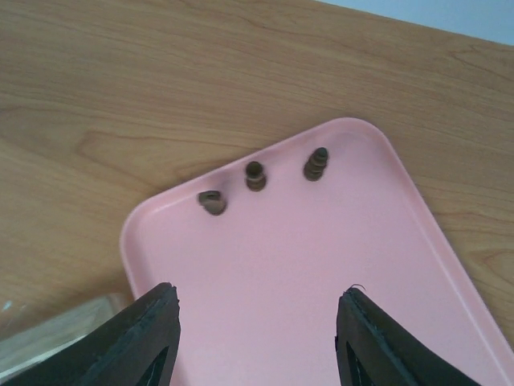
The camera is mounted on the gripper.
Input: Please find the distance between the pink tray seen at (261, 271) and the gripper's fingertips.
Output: 143 millimeters
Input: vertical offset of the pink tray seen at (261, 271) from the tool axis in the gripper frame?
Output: down 84 millimeters
